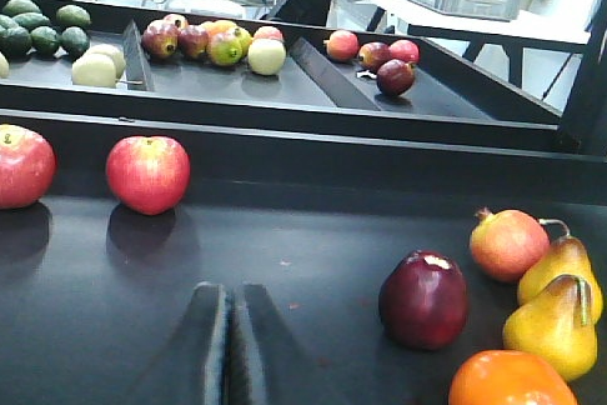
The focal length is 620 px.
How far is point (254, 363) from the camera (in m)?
0.09
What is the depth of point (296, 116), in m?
0.95
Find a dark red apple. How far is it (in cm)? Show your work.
Pixel: (425, 298)
Edges: (423, 250), (423, 349)
Span in the image = 349 - 250 = 99 px
True span ≈ 8.6 cm
Distance from the camera = focal length · true span / span in the image = 620 · 8.6 / 99 = 53.9 cm
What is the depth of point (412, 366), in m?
0.54
